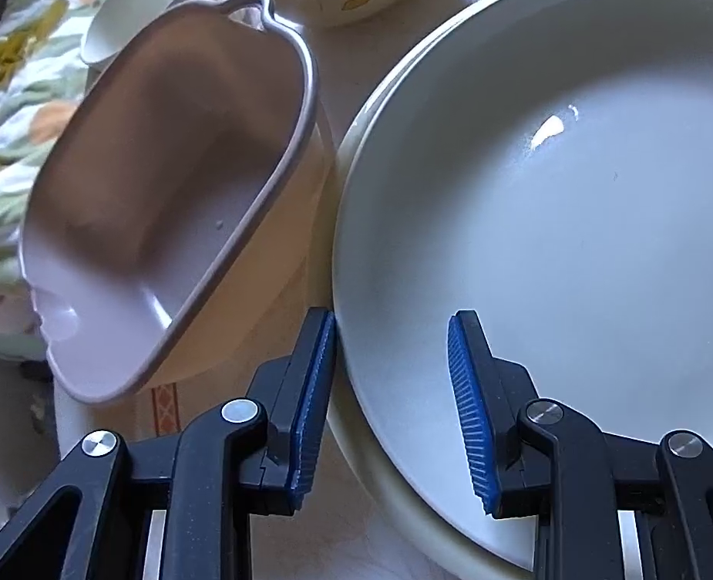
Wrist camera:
Question: Which of the spot at (119, 146) and the spot at (146, 490) is at the front, depth-wise? Answer in a sentence.
Answer: The spot at (146, 490) is nearer the lens.

Question: Now find how far the spot at (28, 367) is from the spot at (146, 490). Use mm. Answer in a sentence.
Answer: That's roughly 1250 mm.

Question: Compute the depth of the spot at (281, 479) in camera coordinates. Use mm. Tell me briefly.
Answer: 73 mm or so.

Question: How much more depth does the spot at (97, 150) have than the spot at (688, 36) (mm)? Answer in a sentence.
Answer: That's about 98 mm.

Question: how far behind the spot at (197, 480), depth-wise, is the spot at (28, 367) (mm)? Answer in a sentence.
Answer: That's about 940 mm.

Question: how far is it the spot at (281, 479) to the spot at (197, 480)
Use mm. Answer in a sentence.
Answer: The distance is about 14 mm.

